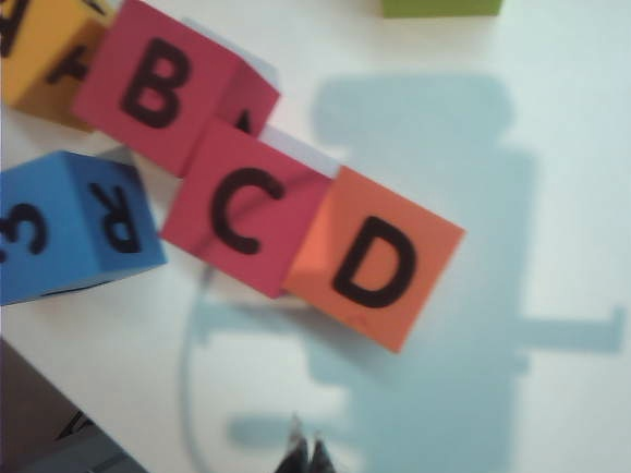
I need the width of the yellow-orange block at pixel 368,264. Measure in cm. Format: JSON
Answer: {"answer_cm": 4.9}
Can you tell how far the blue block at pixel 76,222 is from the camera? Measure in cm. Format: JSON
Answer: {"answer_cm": 19.1}
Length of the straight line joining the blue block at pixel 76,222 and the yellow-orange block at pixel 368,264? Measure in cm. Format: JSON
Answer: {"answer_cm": 11.3}
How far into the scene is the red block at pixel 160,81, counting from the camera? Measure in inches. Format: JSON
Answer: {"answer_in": 7.2}
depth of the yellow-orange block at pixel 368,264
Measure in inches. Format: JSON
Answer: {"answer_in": 7.0}
